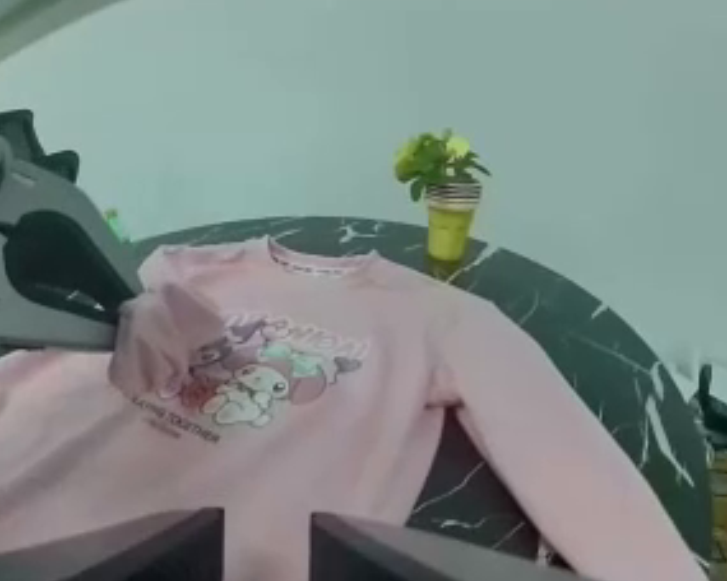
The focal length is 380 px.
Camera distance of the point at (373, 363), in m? It's 0.313 m away.
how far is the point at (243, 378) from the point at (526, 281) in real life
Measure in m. 0.374 m or so.
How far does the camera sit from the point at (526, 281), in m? The depth is 0.493 m.
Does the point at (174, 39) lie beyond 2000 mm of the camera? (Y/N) N
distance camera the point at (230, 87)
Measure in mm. About 926 mm from the camera.
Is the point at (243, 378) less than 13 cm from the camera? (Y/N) N
